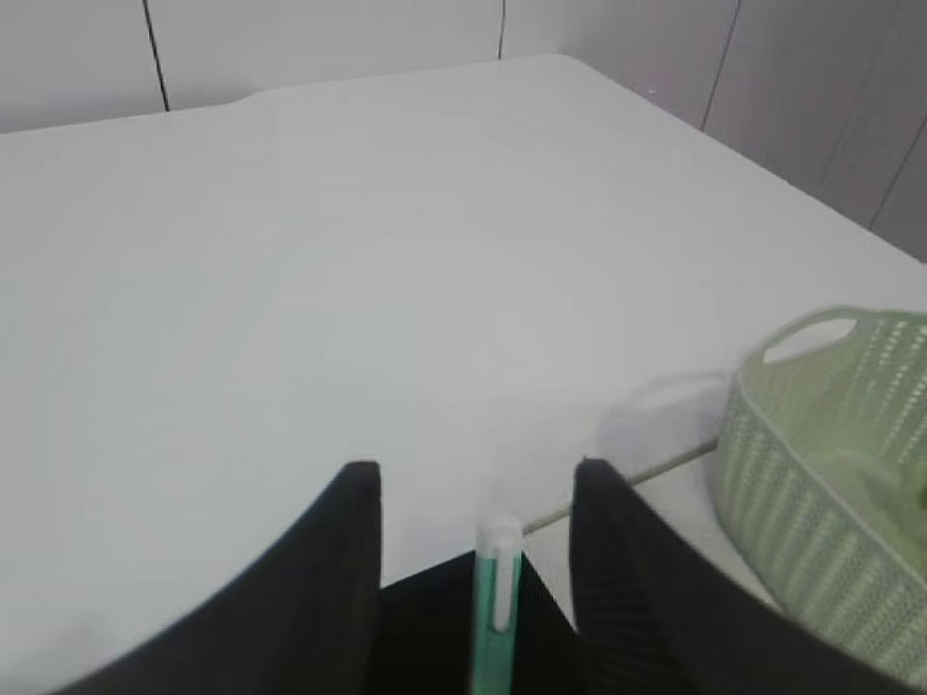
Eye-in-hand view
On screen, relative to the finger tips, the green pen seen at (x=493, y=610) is lower.
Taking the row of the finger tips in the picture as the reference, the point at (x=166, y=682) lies below it.
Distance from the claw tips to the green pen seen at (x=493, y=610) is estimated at 0.126 metres.
